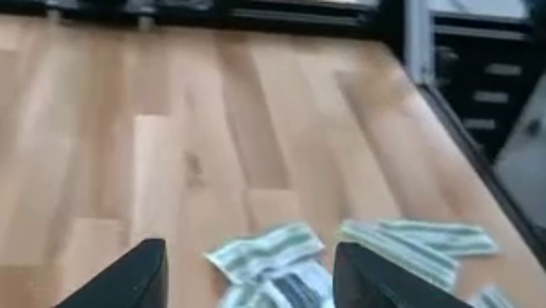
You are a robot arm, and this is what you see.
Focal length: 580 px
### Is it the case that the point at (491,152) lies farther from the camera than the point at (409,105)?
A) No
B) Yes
B)

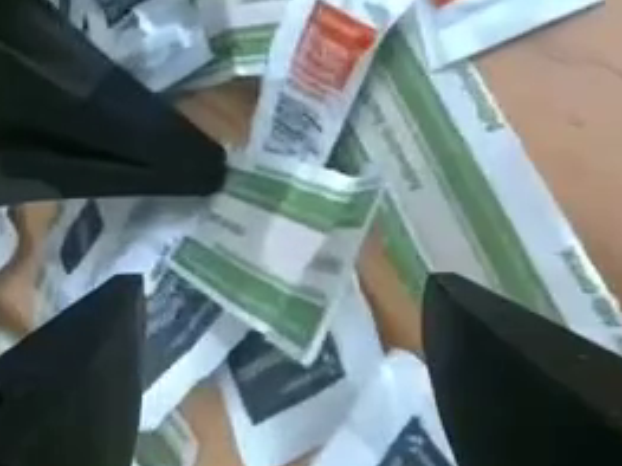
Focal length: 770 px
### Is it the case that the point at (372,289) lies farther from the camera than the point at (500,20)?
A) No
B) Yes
B)

